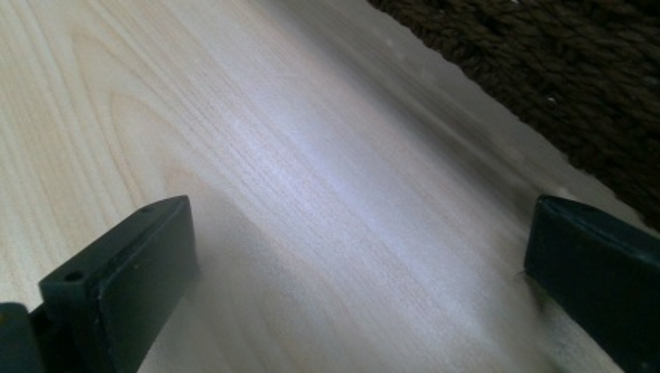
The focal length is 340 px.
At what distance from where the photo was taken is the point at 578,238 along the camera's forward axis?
6.9cm

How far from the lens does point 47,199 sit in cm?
10.7

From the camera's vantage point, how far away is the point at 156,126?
11.8 centimetres

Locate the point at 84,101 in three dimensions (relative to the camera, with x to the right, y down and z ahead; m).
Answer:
(-0.090, -0.031, 0.123)

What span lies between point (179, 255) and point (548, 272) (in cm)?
8.5

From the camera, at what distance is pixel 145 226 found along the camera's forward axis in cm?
6.9

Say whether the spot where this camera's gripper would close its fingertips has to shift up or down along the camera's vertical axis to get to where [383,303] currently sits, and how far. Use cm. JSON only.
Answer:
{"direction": "down", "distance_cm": 2.6}

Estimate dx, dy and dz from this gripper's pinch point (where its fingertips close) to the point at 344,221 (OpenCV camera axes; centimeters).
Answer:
(-0.4, 0.4, -1.0)

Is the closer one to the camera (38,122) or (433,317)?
(433,317)

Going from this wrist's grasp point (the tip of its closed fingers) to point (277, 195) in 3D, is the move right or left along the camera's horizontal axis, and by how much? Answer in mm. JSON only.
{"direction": "left", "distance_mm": 25}

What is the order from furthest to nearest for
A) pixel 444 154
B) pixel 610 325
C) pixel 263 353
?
1. pixel 444 154
2. pixel 263 353
3. pixel 610 325

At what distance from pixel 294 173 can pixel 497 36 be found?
0.253ft

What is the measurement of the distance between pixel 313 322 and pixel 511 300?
0.177ft

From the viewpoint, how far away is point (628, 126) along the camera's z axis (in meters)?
0.09

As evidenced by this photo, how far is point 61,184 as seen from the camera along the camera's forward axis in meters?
0.11

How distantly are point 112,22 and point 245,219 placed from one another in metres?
0.11

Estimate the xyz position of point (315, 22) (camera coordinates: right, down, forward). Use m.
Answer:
(-0.006, -0.068, 0.140)

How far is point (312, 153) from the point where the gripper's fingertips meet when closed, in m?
0.02

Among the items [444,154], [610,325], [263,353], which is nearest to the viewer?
[610,325]

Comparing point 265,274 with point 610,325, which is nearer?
point 610,325

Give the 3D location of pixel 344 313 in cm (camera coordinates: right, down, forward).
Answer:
(0.4, 3.4, 9.1)

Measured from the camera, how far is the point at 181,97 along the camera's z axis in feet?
0.41

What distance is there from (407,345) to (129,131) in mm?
112

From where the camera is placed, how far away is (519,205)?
4.07 inches

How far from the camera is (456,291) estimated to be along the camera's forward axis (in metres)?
0.09

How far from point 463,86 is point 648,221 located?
0.229ft
